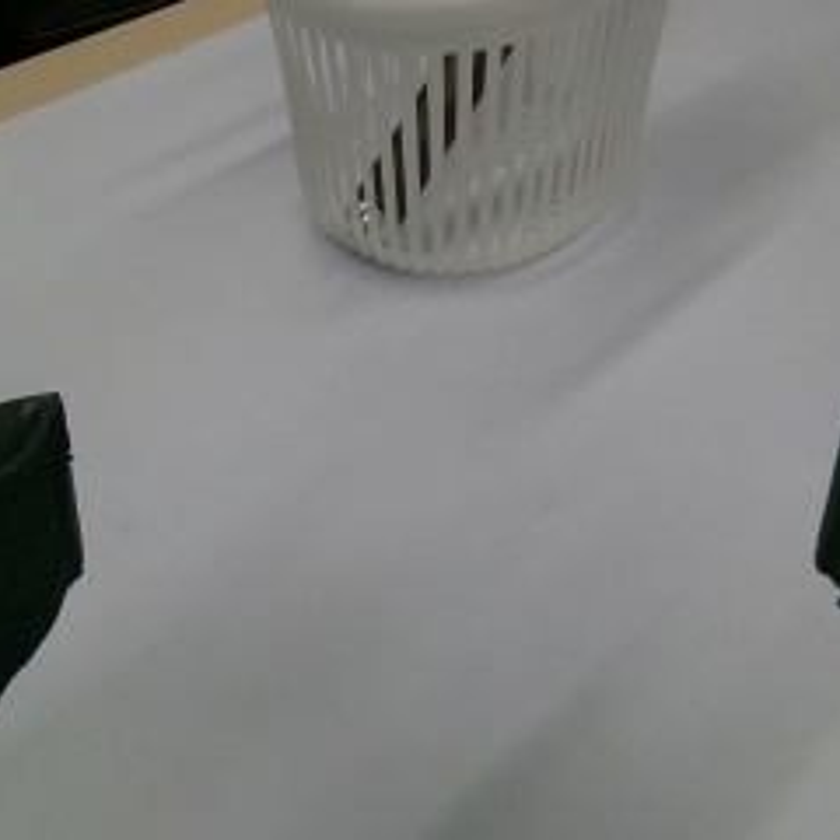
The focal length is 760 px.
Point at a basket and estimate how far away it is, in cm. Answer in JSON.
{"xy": [467, 134], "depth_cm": 20.9}
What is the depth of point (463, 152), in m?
0.214
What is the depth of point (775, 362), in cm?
22.7
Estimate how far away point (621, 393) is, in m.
0.222
